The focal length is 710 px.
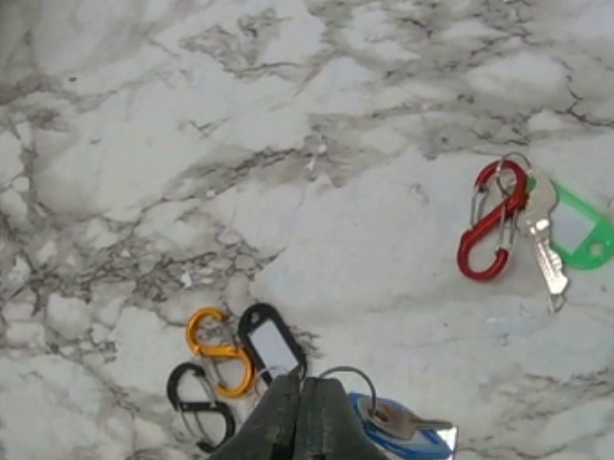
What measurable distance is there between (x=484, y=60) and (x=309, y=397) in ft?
0.785

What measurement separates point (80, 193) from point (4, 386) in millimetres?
120

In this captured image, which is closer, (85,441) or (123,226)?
(85,441)

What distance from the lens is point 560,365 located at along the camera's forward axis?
0.849 ft

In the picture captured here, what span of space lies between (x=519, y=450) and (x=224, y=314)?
0.154 meters

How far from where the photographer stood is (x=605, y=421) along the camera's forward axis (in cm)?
24.4

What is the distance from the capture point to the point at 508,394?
0.264 meters

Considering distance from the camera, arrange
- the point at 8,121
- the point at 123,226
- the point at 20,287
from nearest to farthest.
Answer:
the point at 123,226, the point at 20,287, the point at 8,121

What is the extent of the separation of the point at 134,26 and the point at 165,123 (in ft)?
0.281

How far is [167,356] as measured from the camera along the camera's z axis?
0.354 meters

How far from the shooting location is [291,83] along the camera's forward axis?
37.8 centimetres

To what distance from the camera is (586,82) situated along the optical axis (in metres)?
0.296

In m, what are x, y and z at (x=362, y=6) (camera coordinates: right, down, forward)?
(0.028, -0.113, 0.373)

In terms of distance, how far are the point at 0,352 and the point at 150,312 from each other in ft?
0.372

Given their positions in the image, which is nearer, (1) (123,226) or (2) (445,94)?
(2) (445,94)

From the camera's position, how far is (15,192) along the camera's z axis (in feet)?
1.523

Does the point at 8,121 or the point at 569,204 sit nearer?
the point at 569,204

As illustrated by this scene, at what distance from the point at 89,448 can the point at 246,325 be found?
109mm

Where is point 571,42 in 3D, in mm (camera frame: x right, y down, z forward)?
(113, -79, 306)

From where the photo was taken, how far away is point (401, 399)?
285mm

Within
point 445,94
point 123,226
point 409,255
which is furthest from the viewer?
point 123,226

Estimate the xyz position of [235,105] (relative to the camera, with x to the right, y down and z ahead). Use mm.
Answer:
(-38, -66, 393)

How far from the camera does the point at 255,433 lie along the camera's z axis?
0.105 m
